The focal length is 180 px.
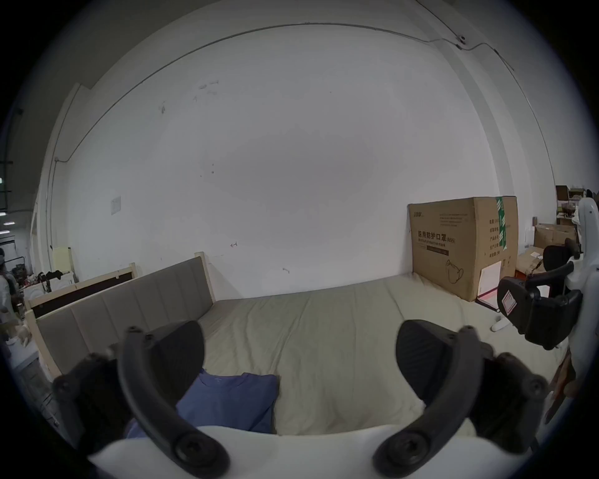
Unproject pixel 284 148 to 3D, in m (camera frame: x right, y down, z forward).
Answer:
(-0.101, -0.615, 1.085)

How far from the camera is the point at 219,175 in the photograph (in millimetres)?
1112

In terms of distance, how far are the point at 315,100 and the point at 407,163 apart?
819 mm

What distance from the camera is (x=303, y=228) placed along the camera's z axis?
1.138 meters

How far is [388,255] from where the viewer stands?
1.144 meters

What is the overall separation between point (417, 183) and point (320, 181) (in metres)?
0.735

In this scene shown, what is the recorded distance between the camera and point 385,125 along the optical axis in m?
1.038

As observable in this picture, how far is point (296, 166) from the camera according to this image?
109.8cm

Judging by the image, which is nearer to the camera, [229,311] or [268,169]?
[229,311]

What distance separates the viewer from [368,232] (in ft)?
3.714

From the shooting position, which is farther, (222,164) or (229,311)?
(222,164)

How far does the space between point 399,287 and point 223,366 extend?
3.256 feet

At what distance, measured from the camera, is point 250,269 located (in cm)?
117.4

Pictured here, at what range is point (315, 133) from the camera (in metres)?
1.068

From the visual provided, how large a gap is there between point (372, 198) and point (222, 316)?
1.200 m

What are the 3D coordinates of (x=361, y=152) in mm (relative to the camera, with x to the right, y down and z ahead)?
(419, -600, 1073)

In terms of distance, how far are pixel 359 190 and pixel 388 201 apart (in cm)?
22.6

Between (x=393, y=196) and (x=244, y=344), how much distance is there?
1.241 meters

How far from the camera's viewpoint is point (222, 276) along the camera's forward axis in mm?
1184

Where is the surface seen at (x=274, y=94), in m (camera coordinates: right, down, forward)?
(-0.195, -1.107, 1.038)
